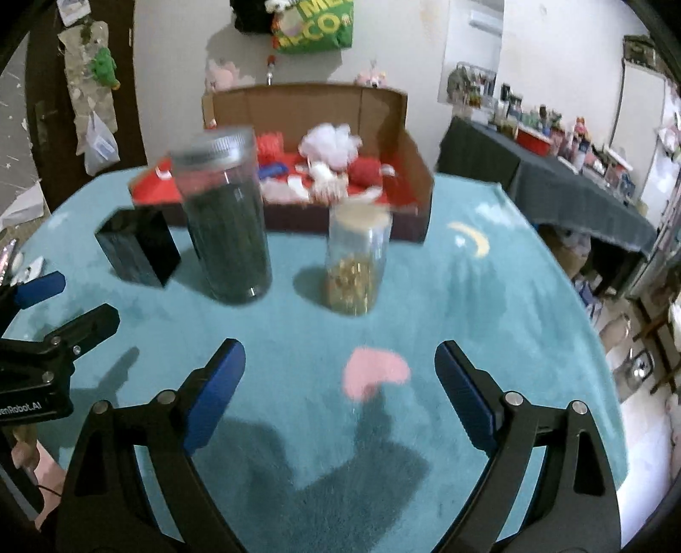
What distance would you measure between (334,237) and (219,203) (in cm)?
7.3

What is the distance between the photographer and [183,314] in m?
0.188

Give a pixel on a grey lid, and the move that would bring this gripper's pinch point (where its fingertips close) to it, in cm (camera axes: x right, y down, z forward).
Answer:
(214,150), offset (-6.7, -10.1, -1.0)

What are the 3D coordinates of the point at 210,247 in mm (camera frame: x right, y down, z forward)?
(-84, -16, 158)

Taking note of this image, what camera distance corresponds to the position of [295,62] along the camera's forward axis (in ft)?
3.119

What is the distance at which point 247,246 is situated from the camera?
0.564ft

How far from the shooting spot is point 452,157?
3.505 ft

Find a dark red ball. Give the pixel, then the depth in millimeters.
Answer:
(365, 172), 340 millimeters

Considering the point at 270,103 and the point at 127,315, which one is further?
the point at 270,103

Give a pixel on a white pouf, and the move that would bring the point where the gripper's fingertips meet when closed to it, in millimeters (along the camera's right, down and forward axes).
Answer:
(330, 142), offset (-14, -232, 236)

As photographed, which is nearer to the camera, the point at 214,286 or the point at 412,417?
the point at 412,417

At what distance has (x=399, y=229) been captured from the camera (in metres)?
0.258

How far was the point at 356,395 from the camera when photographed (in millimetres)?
153

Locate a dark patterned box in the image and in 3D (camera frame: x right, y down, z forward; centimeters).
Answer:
(136, 251), at (-17.1, -1.7, 17.4)

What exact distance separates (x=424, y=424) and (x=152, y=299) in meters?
0.240

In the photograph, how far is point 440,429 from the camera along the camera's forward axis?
5.27 inches

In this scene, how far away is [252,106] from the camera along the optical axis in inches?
15.48

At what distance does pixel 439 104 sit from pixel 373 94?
95.1 centimetres

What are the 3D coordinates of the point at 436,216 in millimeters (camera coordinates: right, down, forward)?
(128, -72, 322)

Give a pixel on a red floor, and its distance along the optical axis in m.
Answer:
(402,194), 0.323 m

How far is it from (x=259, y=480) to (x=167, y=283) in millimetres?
189

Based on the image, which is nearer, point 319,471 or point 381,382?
point 319,471
